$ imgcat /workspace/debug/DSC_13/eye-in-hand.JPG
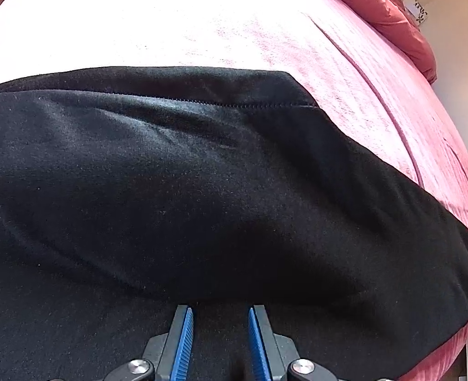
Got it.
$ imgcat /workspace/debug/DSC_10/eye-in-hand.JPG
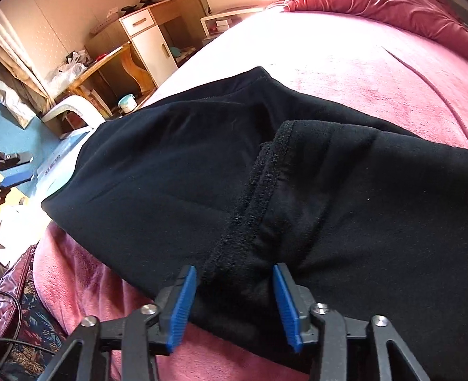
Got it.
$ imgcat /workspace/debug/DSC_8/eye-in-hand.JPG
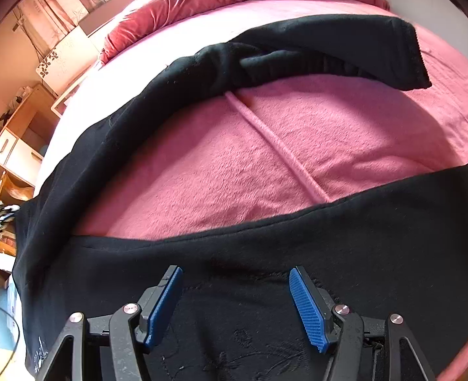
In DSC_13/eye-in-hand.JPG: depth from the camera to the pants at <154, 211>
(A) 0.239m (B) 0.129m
(B)
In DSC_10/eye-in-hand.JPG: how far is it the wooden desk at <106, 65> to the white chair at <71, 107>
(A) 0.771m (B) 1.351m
(A)
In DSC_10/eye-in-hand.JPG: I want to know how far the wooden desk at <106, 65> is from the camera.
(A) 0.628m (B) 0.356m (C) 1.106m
(C)
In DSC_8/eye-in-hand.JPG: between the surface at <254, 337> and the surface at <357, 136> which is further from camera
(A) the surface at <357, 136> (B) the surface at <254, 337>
(A)
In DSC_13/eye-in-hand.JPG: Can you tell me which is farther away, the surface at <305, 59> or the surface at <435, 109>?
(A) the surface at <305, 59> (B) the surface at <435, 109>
(B)
